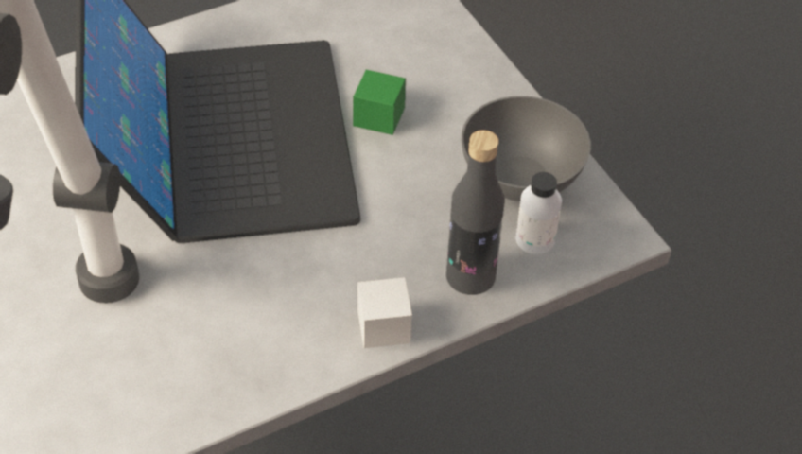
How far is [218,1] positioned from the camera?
2875 mm

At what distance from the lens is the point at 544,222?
1560 mm

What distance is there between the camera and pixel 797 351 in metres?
2.29

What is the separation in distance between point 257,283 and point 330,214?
0.13 m

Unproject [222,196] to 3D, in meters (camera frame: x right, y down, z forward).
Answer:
(-0.222, -0.038, 1.638)

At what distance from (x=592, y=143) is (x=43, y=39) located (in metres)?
1.59

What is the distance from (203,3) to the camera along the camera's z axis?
112.98 inches

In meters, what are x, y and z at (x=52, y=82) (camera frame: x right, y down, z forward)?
(-0.328, -0.136, 1.237)

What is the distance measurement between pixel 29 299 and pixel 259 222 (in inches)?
11.25

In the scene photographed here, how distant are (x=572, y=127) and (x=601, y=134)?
3.196ft

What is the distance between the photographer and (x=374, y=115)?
1713 mm

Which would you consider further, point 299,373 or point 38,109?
point 299,373

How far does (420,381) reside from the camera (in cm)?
223.6

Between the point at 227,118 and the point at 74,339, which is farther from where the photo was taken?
the point at 227,118

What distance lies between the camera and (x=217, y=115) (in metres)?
1.73

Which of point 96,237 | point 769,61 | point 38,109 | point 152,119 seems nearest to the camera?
point 38,109

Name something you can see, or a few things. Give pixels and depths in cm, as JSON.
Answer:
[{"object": "laptop", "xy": [215, 130], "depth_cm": 171.4}]

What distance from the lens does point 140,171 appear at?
5.119 feet
